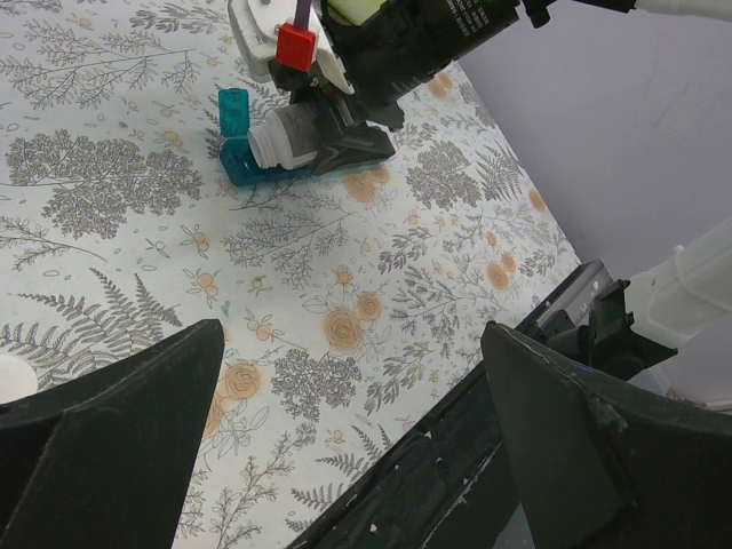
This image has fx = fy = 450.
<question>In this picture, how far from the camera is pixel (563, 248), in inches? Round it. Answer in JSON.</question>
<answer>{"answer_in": 28}</answer>
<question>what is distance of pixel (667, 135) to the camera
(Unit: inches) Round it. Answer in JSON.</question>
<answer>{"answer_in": 25}</answer>
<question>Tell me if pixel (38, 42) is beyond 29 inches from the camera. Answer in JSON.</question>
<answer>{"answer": false}</answer>
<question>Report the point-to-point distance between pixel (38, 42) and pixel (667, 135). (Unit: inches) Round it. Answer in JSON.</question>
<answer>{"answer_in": 29}</answer>
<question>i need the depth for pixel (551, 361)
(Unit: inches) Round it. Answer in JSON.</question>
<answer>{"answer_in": 4}</answer>
